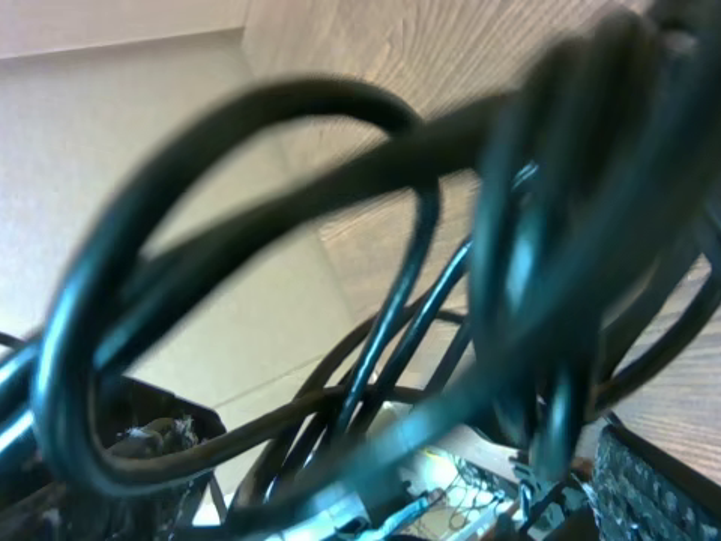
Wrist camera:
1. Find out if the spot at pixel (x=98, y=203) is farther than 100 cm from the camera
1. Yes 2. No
2
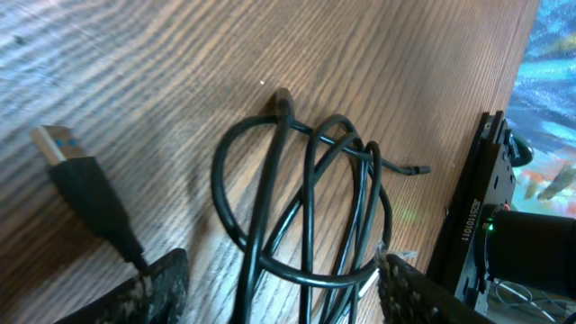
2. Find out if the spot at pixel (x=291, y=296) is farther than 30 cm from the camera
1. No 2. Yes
1
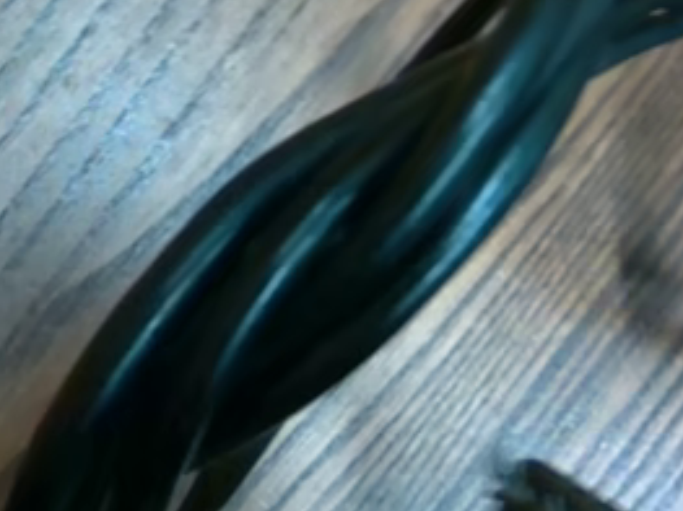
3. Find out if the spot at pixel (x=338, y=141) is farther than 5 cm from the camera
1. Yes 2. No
1
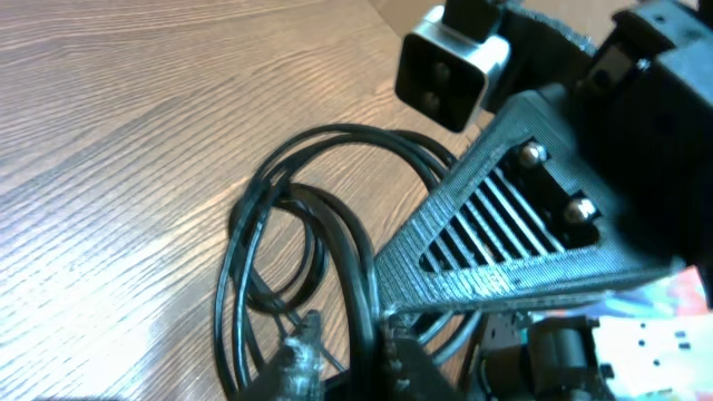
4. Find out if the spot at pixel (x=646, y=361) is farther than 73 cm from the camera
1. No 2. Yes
1
